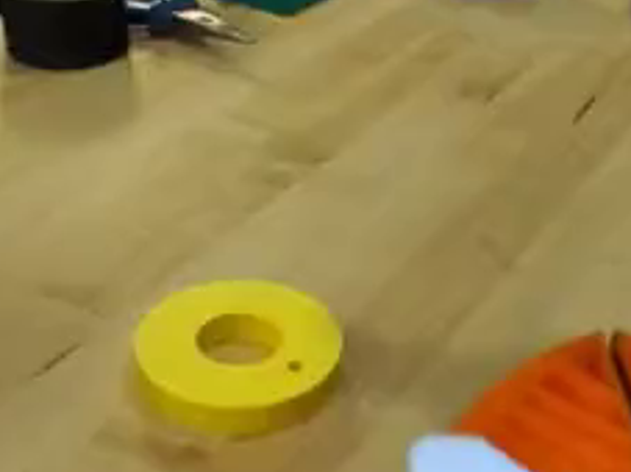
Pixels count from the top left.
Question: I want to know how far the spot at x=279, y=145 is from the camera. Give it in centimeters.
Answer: 62.3 cm

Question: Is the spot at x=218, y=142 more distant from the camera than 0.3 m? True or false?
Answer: True

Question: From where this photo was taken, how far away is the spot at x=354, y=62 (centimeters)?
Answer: 73.8 cm

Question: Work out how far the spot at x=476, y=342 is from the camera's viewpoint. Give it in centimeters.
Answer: 46.0 cm

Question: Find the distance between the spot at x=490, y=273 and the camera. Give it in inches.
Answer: 20.1 in

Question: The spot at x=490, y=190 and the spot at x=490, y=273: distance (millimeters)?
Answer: 87 mm

